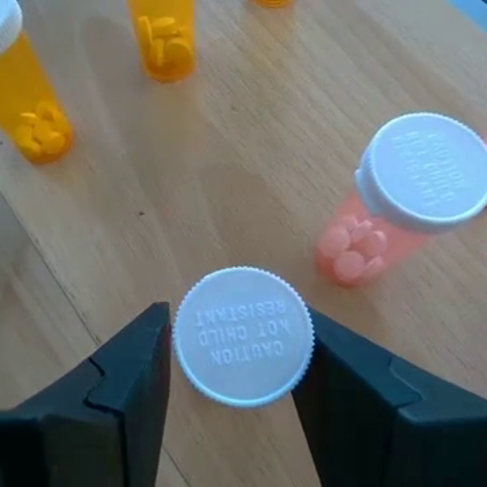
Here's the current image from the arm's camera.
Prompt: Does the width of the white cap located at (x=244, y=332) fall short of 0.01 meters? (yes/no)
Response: No

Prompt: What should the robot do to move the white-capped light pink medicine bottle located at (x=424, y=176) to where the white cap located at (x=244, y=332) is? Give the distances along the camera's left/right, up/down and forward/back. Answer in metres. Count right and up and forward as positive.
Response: (-0.039, -0.030, -0.010)

